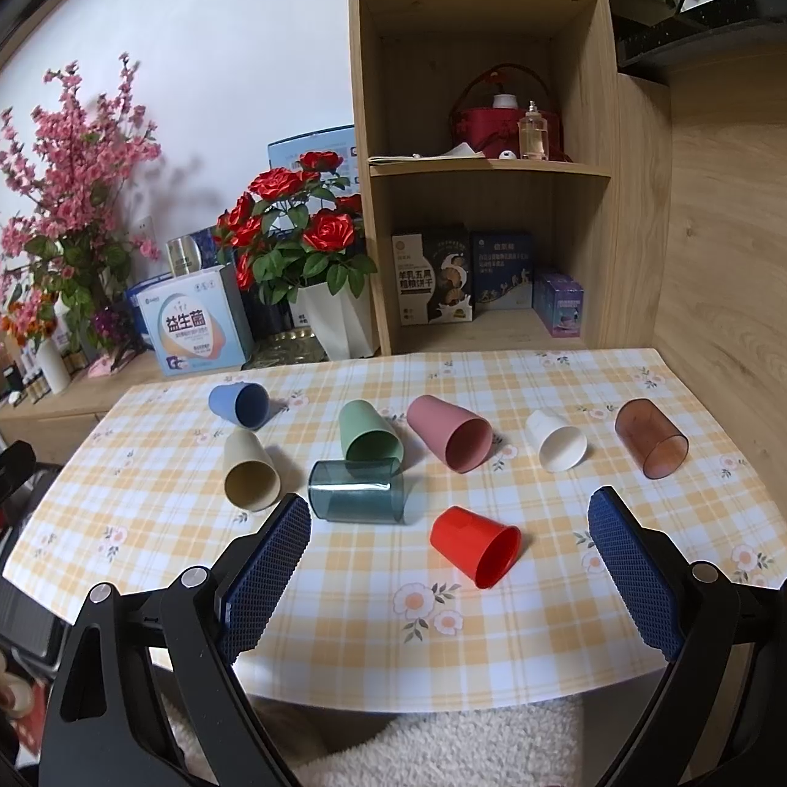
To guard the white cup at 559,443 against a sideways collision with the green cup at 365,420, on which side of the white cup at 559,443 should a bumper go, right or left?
left
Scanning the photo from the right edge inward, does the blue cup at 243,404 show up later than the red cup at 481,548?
yes
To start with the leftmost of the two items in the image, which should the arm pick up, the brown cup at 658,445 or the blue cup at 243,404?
the blue cup
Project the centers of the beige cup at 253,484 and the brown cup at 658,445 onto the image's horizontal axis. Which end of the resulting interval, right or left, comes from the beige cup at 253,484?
left
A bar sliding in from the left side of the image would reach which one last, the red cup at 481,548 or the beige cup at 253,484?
the red cup
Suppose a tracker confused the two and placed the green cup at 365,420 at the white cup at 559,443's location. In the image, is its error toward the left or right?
right
